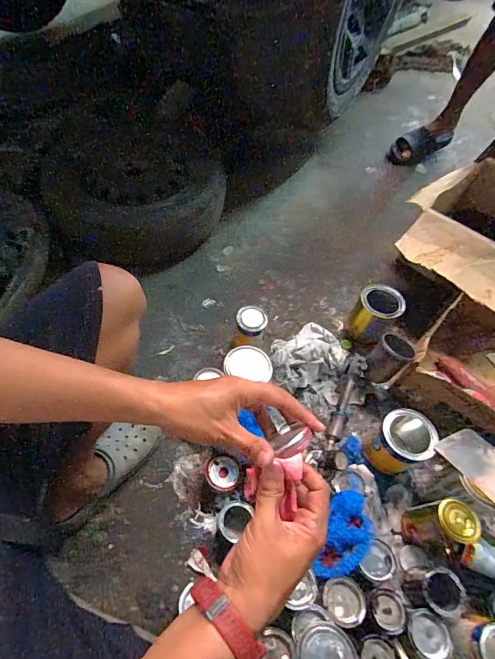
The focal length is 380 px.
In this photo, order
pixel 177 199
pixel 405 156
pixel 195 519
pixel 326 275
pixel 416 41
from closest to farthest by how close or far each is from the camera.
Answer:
pixel 195 519 < pixel 177 199 < pixel 326 275 < pixel 405 156 < pixel 416 41

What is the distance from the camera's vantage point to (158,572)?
0.710m

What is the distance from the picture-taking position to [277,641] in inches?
24.49

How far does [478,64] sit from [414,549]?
4.632 ft

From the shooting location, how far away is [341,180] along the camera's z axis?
1493 millimetres

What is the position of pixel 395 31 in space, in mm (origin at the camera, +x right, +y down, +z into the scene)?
(772, -1613, 2239)

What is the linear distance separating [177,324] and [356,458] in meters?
0.552

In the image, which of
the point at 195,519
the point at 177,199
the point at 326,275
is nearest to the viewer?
the point at 195,519

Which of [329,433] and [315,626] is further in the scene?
[329,433]

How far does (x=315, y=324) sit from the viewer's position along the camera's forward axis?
1.097 m

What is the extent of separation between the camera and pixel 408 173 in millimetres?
1544

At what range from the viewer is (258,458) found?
1.200 feet

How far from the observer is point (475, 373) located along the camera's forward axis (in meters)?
1.063

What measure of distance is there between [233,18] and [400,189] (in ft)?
2.670

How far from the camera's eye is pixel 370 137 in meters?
1.689

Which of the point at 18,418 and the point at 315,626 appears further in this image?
the point at 315,626

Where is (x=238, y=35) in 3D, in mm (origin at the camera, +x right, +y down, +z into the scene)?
(-36, -795, 1057)

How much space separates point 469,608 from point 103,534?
685mm

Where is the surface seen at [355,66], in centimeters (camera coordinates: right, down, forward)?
(35.4, -90.6, 140.1)

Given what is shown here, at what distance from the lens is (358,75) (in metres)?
1.419

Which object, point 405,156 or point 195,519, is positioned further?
point 405,156

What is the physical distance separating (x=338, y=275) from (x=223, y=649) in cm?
105.2

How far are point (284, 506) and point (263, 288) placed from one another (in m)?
0.834
